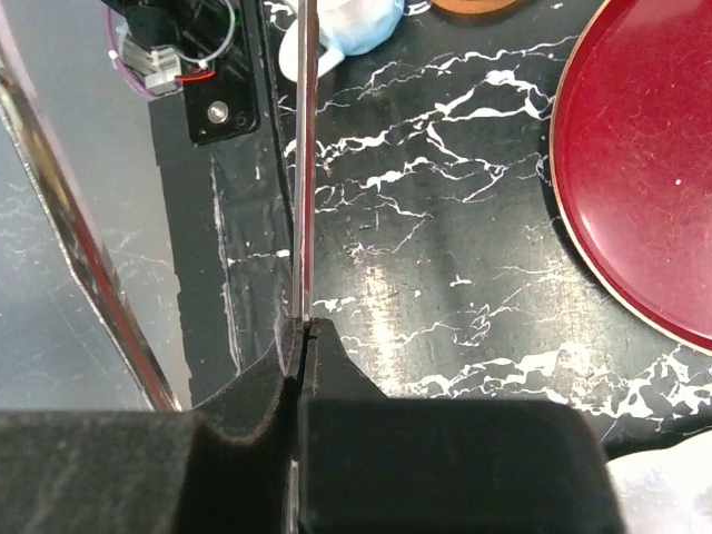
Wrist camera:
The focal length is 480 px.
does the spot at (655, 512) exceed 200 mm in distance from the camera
Yes.
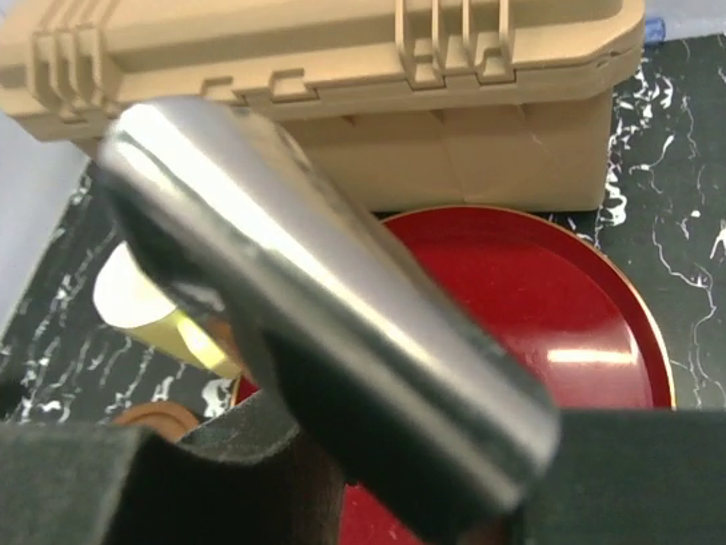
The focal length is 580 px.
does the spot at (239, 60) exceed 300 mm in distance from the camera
Yes.
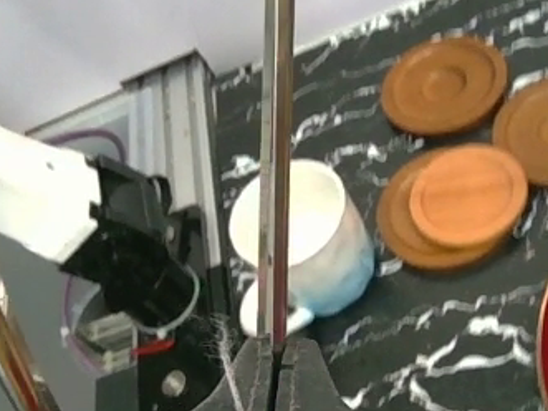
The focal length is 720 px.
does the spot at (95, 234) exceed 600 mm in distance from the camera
No.
